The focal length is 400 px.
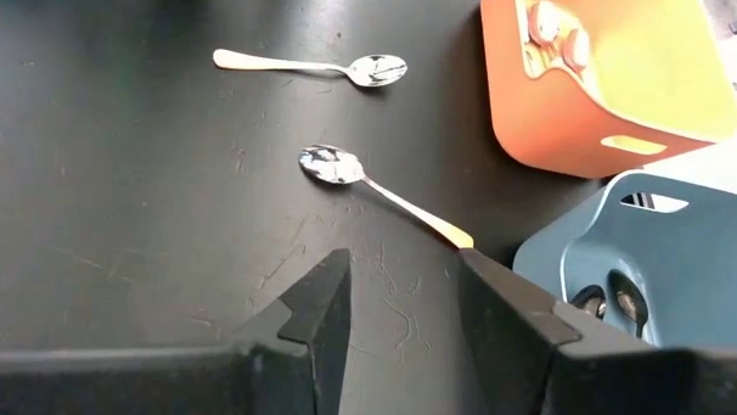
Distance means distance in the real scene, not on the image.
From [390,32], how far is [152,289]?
0.325 m

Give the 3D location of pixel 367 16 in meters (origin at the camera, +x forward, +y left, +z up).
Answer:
(0.407, 0.001, 0.197)

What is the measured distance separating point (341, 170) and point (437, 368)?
171mm

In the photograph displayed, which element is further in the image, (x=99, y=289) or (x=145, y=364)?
(x=99, y=289)

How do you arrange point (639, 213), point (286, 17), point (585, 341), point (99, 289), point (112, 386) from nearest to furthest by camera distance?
point (112, 386) < point (585, 341) < point (99, 289) < point (639, 213) < point (286, 17)

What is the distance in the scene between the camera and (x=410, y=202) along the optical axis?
34.5 cm

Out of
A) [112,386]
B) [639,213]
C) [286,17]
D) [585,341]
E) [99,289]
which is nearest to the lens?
[112,386]

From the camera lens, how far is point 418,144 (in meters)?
0.369

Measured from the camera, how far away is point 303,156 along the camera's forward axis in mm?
325

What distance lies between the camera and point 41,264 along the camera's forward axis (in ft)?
0.799

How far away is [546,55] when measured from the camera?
466 millimetres

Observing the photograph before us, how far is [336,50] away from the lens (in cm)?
37.8

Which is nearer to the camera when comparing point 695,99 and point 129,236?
point 129,236

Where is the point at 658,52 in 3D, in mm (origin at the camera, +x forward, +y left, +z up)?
(421, -309, 164)

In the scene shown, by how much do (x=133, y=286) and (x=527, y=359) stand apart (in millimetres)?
261

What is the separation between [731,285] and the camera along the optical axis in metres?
0.327

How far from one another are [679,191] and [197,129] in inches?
14.48

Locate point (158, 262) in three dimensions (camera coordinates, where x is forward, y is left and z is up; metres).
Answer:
(0.265, 0.142, -0.037)

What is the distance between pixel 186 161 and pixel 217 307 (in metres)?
0.112

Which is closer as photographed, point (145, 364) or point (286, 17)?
point (145, 364)

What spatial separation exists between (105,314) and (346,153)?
0.205m

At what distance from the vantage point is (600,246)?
1.245ft

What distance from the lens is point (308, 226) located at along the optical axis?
307 mm
